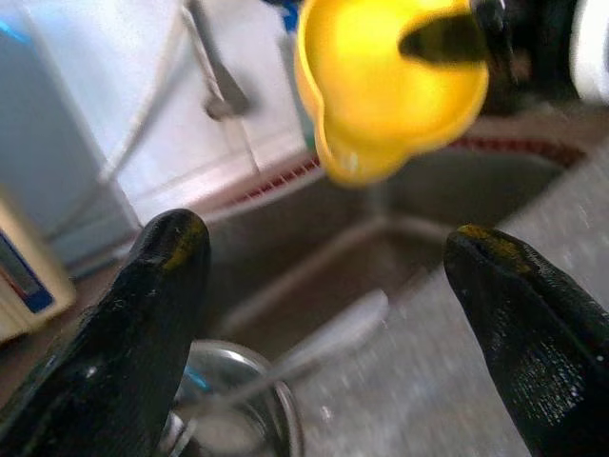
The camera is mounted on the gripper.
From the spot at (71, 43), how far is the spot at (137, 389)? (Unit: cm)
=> Best guess: 50.7 cm.
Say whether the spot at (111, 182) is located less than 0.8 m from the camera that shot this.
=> yes
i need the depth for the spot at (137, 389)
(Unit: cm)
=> Maybe 6.2 cm.
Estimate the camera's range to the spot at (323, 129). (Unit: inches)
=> Its depth is about 7.3 in.
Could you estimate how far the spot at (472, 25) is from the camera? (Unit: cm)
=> I'd estimate 18.4 cm.
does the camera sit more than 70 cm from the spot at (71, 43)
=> no
